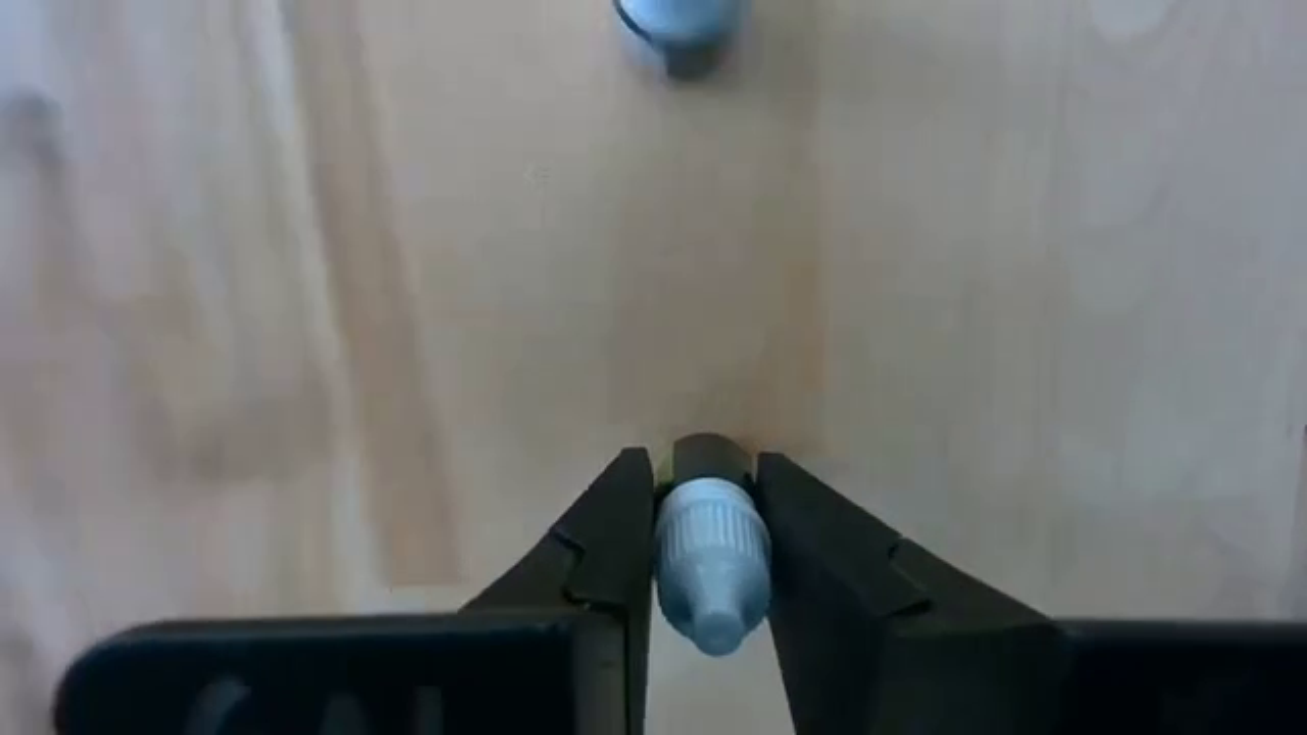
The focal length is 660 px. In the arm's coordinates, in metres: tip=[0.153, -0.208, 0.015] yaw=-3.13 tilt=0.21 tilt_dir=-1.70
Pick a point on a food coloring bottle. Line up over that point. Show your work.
Food coloring bottle: at (711, 556)
Where the gripper would land: (719, 490)
Offset right in the image ≈ -0.005 m
Offset up in the image ≈ 0.001 m
Image right, in the arm's axes = (cos(yaw), sin(yaw)) = (cos(-3.13), sin(-3.13)) = (-1.000, -0.012)
Image up, in the arm's axes = (-sin(yaw), cos(yaw)) = (0.012, -1.000)
Move = offset right × image right + offset up × image up = -0.005 × (-1.000, -0.012) + 0.001 × (0.012, -1.000) = (0.005, -0.001) m
Target = tip + move = (0.153, -0.208) + (0.005, -0.001) = (0.158, -0.209) m
Distance to move = √(0.005² + (-0.001)²) = 0.005 m
Lined up before the move (within 0.02 m)? 0.005 < 0.02, so yes
